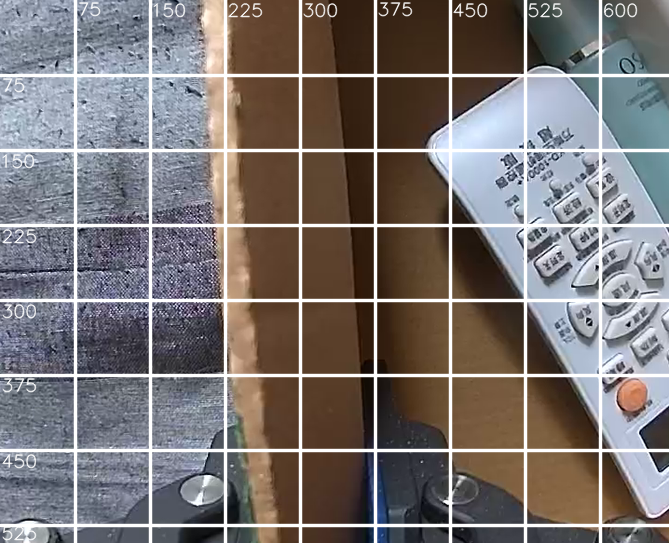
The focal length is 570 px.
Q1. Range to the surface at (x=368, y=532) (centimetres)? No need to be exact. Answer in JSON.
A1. {"answer_cm": 9}

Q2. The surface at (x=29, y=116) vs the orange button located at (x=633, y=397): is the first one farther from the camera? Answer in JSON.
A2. {"answer": true}

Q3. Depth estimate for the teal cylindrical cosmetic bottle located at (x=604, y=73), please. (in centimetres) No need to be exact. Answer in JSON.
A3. {"answer_cm": 14}

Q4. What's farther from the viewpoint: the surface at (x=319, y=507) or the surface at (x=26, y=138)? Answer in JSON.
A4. {"answer": "surface at (x=26, y=138)"}

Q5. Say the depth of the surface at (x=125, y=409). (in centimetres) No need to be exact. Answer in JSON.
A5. {"answer_cm": 17}

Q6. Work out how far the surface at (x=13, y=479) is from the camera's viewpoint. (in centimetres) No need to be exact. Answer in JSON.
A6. {"answer_cm": 17}

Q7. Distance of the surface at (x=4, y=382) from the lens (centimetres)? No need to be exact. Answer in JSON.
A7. {"answer_cm": 17}

